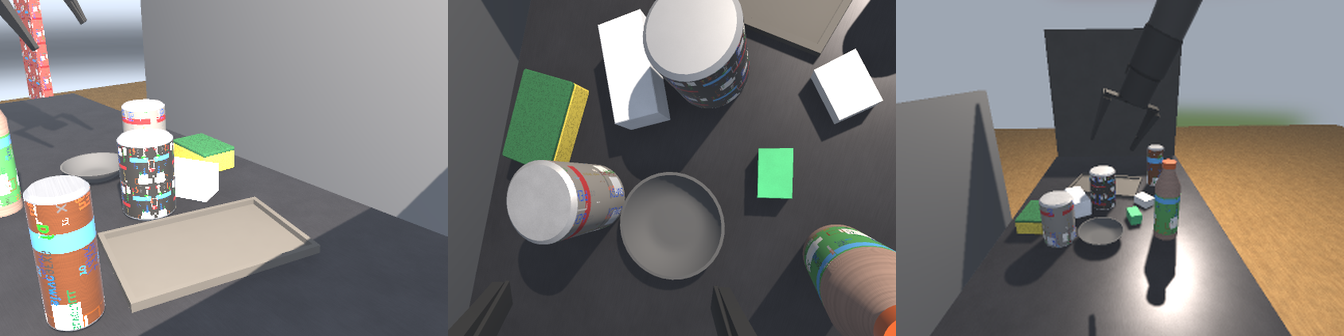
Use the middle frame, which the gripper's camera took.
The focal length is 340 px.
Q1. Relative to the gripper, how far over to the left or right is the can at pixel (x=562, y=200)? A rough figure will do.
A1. To be in line with the can at pixel (x=562, y=200), the fingertips should slide 5 cm left.

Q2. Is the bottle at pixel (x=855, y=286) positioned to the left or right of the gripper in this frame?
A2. For alignment with the bottle at pixel (x=855, y=286), the direction of travel is right.

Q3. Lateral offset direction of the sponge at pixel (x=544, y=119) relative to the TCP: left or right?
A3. Aligning the TCP with the sponge at pixel (x=544, y=119) requires a shift to the left.

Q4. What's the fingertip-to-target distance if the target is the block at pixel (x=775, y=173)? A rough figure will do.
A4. The block at pixel (x=775, y=173) is located 22 cm from the end effector's fingertips.

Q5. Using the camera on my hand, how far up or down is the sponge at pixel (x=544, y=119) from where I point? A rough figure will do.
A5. Aligning the fingers with the sponge at pixel (x=544, y=119), as seen in the wrist camera, takes a vertical move of 2 cm up.

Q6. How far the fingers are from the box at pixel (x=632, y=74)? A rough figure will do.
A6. From the end effector fingertips to the box at pixel (x=632, y=74) it is 24 cm.

